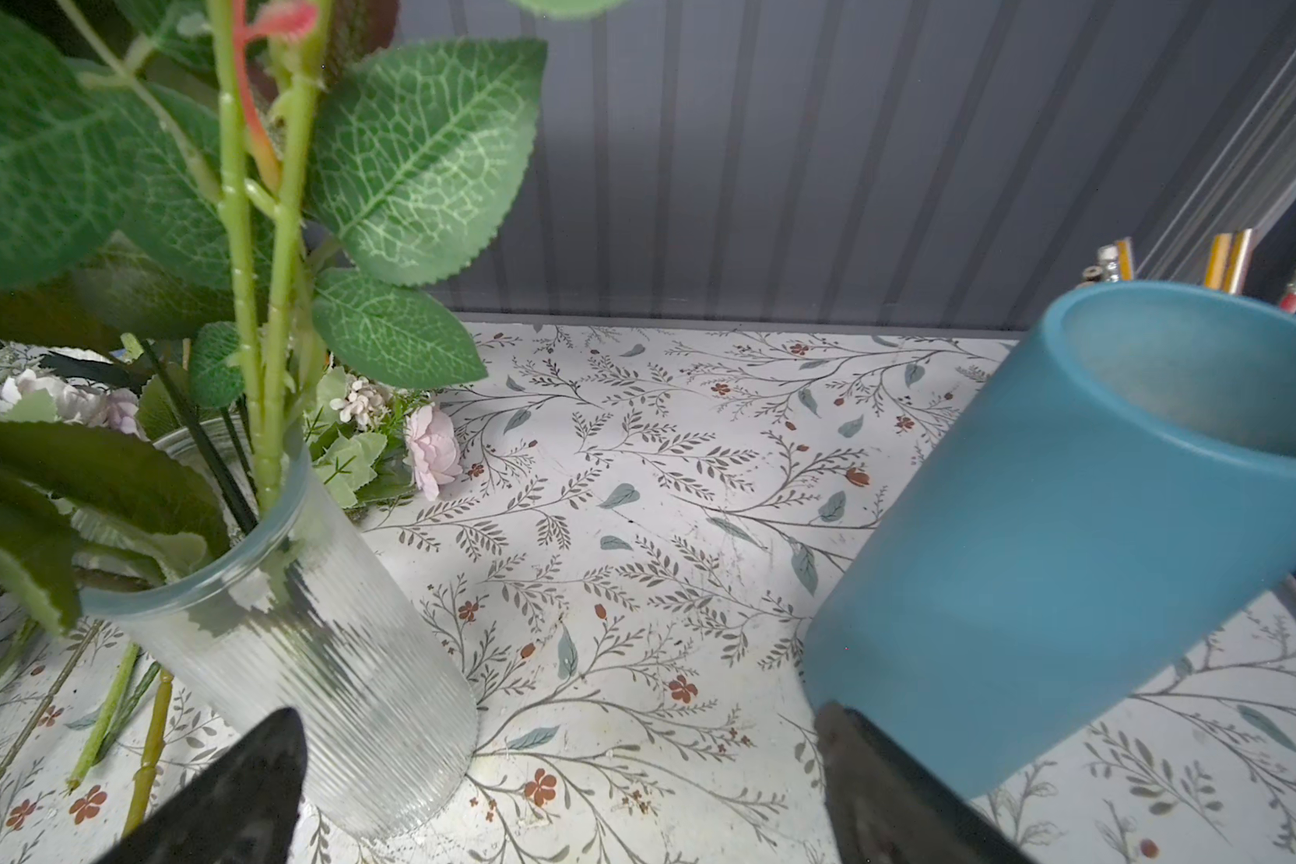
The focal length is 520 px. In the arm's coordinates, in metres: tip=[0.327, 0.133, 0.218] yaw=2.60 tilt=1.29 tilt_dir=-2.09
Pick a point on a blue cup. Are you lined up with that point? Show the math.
Blue cup: pixel (1125, 491)
Going straight down, the gripper lands: below the image
Offset right in the image ≈ 0.135 m
Offset up in the image ≈ 0.052 m
Image right, in the arm's axes = (cos(yaw), sin(yaw)) = (cos(2.60), sin(2.60)) = (-0.857, 0.516)
Image up, in the arm's axes = (-sin(yaw), cos(yaw)) = (-0.516, -0.857)
Move = offset right * image right + offset up * image up = 0.135 * (-0.857, 0.516) + 0.052 * (-0.516, -0.857) = (-0.143, 0.025) m
Goal = tip + move = (0.327, 0.133) + (-0.143, 0.025) = (0.184, 0.158) m
Length of the move = sqrt((-0.143)^2 + 0.025^2) = 0.145 m
Lined up (within 0.02 m)? 0.145 >= 0.02, so no
